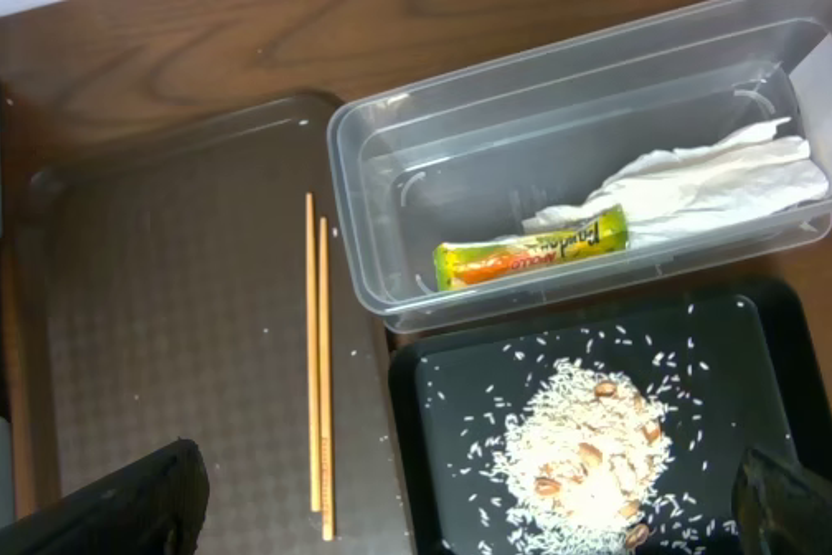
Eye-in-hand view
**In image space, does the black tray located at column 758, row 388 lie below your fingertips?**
No.

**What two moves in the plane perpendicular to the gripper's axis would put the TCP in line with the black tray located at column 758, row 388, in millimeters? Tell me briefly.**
Go 199 millimeters to the right and 137 millimeters down.

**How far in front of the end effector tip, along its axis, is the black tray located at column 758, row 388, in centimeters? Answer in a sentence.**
The remaining forward travel before the fingers are even with the black tray located at column 758, row 388 is 23.2 centimeters.

